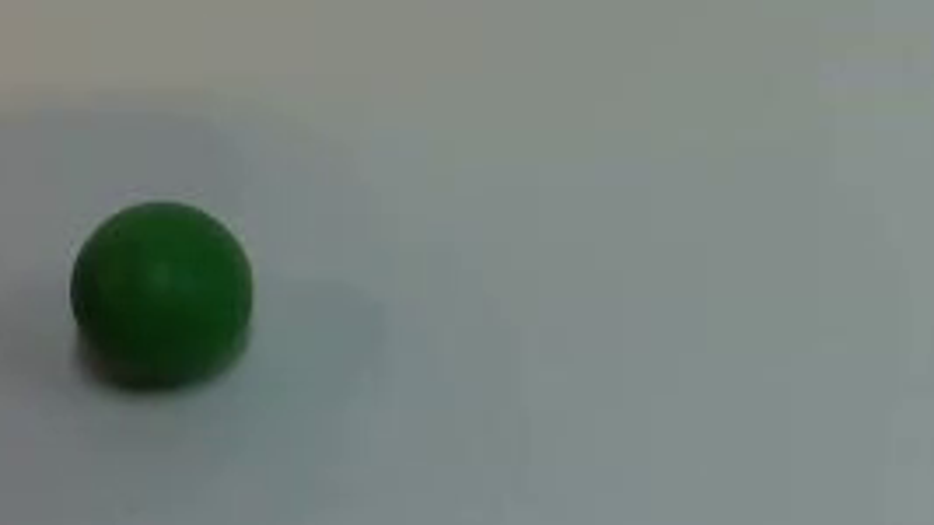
### Tell me how wide the green ball is. Give it in cm.
4.3 cm

